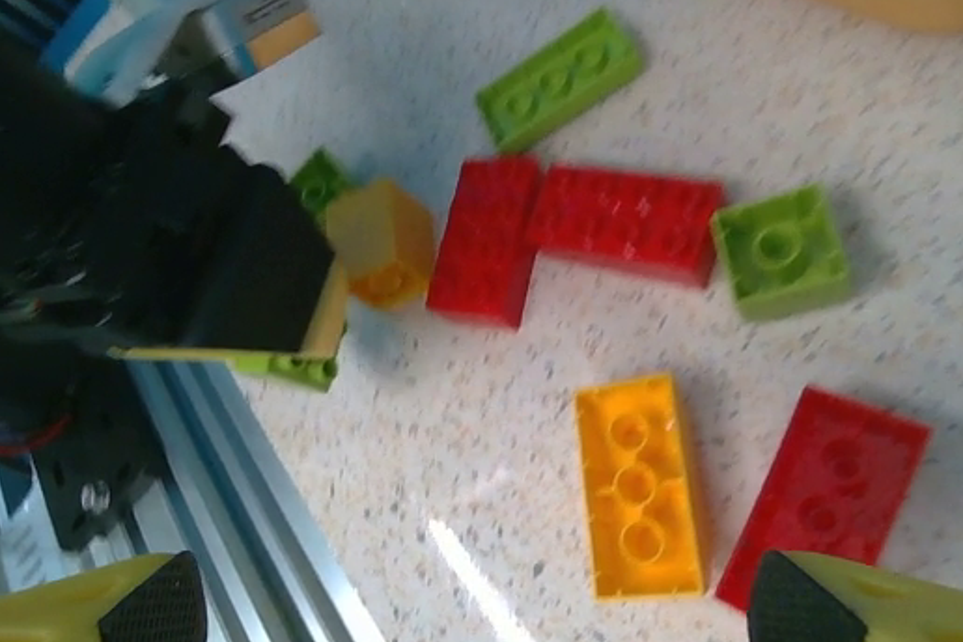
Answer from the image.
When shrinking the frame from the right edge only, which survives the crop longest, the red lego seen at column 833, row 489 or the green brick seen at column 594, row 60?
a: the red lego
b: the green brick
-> b
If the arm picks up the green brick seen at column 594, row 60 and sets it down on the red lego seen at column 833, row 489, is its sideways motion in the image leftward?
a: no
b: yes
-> a
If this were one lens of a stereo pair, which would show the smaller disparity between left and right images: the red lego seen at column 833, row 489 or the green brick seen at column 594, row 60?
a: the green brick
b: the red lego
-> a
